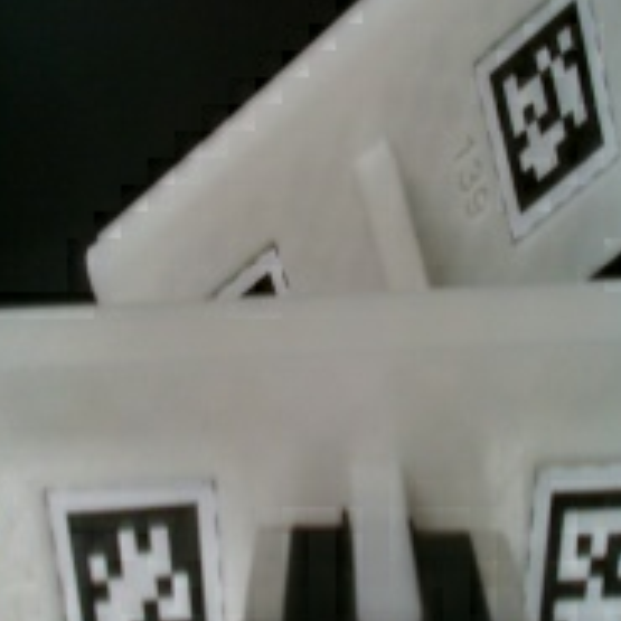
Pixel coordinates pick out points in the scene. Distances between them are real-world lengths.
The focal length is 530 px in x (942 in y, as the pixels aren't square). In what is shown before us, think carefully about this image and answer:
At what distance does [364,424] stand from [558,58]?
0.239 ft

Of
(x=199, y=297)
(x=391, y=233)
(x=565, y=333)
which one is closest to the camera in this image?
(x=565, y=333)

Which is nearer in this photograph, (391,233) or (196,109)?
(391,233)

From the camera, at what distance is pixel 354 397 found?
7.0cm

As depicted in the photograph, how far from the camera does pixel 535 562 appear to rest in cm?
7.5

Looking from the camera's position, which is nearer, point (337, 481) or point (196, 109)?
point (337, 481)

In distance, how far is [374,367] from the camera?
0.069 meters

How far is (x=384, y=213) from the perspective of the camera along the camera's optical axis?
10.0 centimetres

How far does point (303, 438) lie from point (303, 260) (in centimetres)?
5.1

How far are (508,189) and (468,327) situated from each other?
0.179 ft

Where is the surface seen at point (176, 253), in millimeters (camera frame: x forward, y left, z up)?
(120, 30, 7)

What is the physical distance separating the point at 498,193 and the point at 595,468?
0.052 metres

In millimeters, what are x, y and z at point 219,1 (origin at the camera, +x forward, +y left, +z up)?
(121, 20, 39)

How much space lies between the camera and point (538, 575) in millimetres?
75

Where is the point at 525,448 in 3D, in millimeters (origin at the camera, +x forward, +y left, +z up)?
(71, -29, -11)

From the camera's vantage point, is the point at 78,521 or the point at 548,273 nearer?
the point at 78,521

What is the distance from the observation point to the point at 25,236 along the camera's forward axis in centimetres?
13.1

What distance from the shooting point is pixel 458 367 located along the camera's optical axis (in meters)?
0.069

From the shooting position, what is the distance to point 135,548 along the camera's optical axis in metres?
0.075

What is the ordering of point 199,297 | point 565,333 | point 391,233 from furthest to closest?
point 199,297 > point 391,233 > point 565,333

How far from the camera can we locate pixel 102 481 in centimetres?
7.3

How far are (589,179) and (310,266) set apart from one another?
0.208 ft
